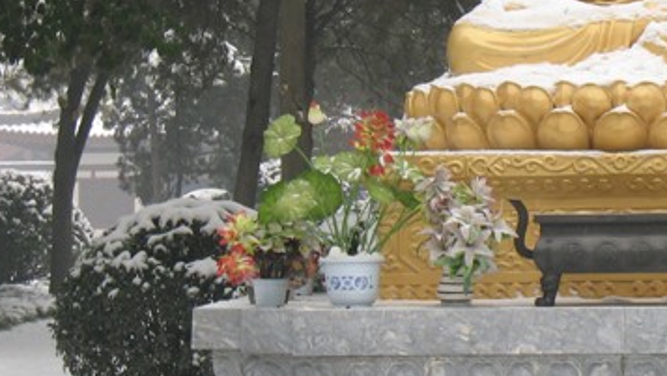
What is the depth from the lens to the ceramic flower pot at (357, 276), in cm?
614.5
